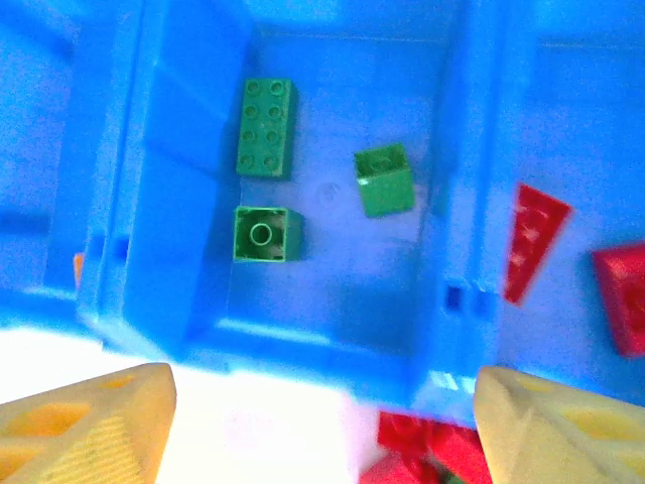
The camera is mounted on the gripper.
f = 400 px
Q: From where this photo was taken, how far away is the surface at (399, 39)? Answer in centimeters. Write numbers in words.
A: Twenty-six centimetres.
Q: How far from the camera would you say the tray at pixel (132, 202) is? Answer in centimeters. Write numbers in words.
A: Seventeen centimetres.
Q: Please tell me the depth of the surface at (182, 263) as seen from the camera. Answer in centimeters. Write numbers in words.
A: Twenty-two centimetres.
Q: Judging from the image, how far is the tray at pixel (132, 202) from the surface at (399, 39)? Answer in centimeters. Write numbers in words.
A: Twenty centimetres.
